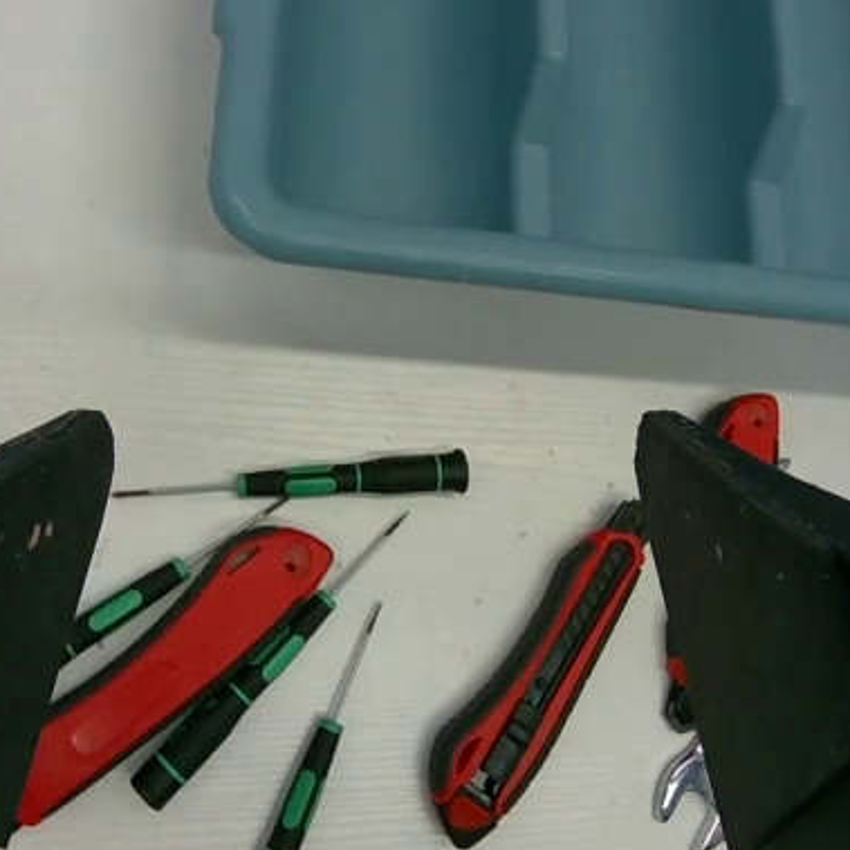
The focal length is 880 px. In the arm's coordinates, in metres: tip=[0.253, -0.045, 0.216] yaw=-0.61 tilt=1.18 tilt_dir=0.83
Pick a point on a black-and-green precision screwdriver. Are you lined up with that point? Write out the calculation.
Black-and-green precision screwdriver: pixel (306, 786)
Spot straight below the gripper: (230, 517)
Gap right in the picture ≈ 0.032 m
Gap up in the picture ≈ -0.102 m
Picture right, in the arm's axes = (cos(yaw), sin(yaw)) = (cos(-0.61), sin(-0.61)) = (0.820, -0.573)
Picture up, in the arm's axes = (-sin(yaw), cos(yaw)) = (0.573, 0.820)
Move = gap right * picture right + gap up * picture up = 0.032 * (0.820, -0.573) + (-0.102) * (0.573, 0.820) = (-0.032, -0.102) m
Target = tip + move = (0.253, -0.045) + (-0.032, -0.102) = (0.221, -0.147) m
Distance to move = sqrt((-0.032)^2 + (-0.102)^2) = 0.107 m
Lined up (within 0.02 m)? 0.107 >= 0.02, so no
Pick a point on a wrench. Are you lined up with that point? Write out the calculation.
Wrench: pixel (685, 774)
Spot straight below the gripper: (230, 517)
Gap right in the picture ≈ 0.204 m
Gap up in the picture ≈ -0.111 m
Picture right, in the arm's axes = (cos(yaw), sin(yaw)) = (cos(-0.61), sin(-0.61)) = (0.820, -0.573)
Picture up, in the arm's axes = (-sin(yaw), cos(yaw)) = (0.573, 0.820)
Move = gap right * picture right + gap up * picture up = 0.204 * (0.820, -0.573) + (-0.111) * (0.573, 0.820) = (0.104, -0.208) m
Target = tip + move = (0.253, -0.045) + (0.104, -0.208) = (0.357, -0.253) m
Distance to move = sqrt(0.104^2 + (-0.208)^2) = 0.233 m
Lined up (within 0.02 m)? 0.233 >= 0.02, so no
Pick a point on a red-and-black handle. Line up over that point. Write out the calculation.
Red-and-black handle: pixel (485, 756)
Spot straight below the gripper: (230, 517)
Gap right in the picture ≈ 0.102 m
Gap up in the picture ≈ -0.094 m
Picture right, in the arm's axes = (cos(yaw), sin(yaw)) = (cos(-0.61), sin(-0.61)) = (0.820, -0.573)
Picture up, in the arm's axes = (-sin(yaw), cos(yaw)) = (0.573, 0.820)
Move = gap right * picture right + gap up * picture up = 0.102 * (0.820, -0.573) + (-0.094) * (0.573, 0.820) = (0.030, -0.136) m
Target = tip + move = (0.253, -0.045) + (0.030, -0.136) = (0.283, -0.181) m
Distance to move = sqrt(0.030^2 + (-0.136)^2) = 0.139 m
Lined up to begin with (within 0.02 m)? 0.139 >= 0.02, so no
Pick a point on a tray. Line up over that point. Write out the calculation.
Tray: pixel (709, 45)
Spot straight below the gripper: (230, 517)
Gap right in the picture ≈ 0.229 m
Gap up in the picture ≈ 0.238 m
Picture right, in the arm's axes = (cos(yaw), sin(yaw)) = (cos(-0.61), sin(-0.61)) = (0.820, -0.573)
Picture up, in the arm's axes = (-sin(yaw), cos(yaw)) = (0.573, 0.820)
Move = gap right * picture right + gap up * picture up = 0.229 * (0.820, -0.573) + 0.238 * (0.573, 0.820) = (0.324, 0.064) m
Target = tip + move = (0.253, -0.045) + (0.324, 0.064) = (0.577, 0.019) m
Distance to move = sqrt(0.324^2 + 0.064^2) = 0.330 m
Lined up to begin with (within 0.02 m)? 0.330 >= 0.02, so no
